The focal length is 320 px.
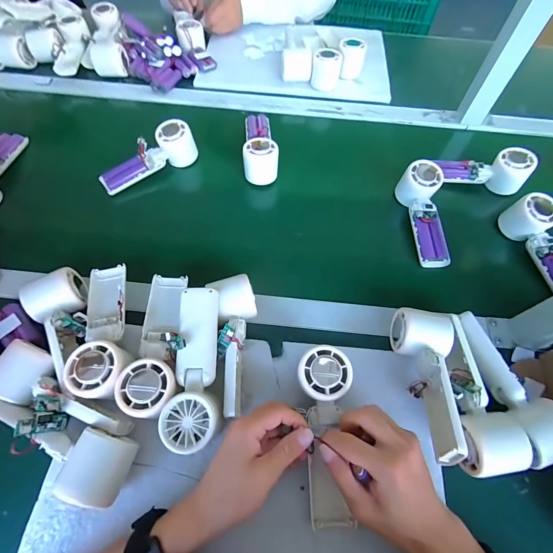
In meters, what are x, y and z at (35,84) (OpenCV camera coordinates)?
(-0.503, -0.402, 0.662)

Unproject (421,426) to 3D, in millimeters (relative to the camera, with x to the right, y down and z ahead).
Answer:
(159, 165, 347)

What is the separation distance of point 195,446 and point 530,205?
1.771ft

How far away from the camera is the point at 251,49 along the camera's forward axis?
2.327 feet

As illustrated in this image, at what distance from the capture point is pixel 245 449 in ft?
0.902

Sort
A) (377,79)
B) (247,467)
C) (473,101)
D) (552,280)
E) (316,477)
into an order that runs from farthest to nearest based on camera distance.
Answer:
(377,79) > (473,101) > (552,280) > (316,477) > (247,467)

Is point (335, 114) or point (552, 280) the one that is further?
point (335, 114)

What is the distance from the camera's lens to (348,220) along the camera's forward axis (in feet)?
1.805

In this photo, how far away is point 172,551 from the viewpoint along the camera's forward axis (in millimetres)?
249

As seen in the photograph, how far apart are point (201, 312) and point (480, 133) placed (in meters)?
0.669

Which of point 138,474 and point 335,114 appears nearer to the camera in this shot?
point 138,474

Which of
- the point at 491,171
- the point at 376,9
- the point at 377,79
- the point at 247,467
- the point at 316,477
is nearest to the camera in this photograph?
the point at 247,467

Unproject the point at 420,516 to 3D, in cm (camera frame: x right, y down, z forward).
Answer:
(11.7, 19.5, 25.6)

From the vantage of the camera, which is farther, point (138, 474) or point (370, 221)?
point (370, 221)

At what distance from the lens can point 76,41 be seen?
0.676 meters

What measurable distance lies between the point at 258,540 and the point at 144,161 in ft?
1.775

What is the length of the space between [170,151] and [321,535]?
56.2cm

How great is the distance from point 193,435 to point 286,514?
0.408 feet

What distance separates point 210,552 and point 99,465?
0.132 meters

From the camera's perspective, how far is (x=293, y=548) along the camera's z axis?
0.995ft

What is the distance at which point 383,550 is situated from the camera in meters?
0.290

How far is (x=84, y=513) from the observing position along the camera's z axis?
0.309m

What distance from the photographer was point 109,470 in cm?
29.6
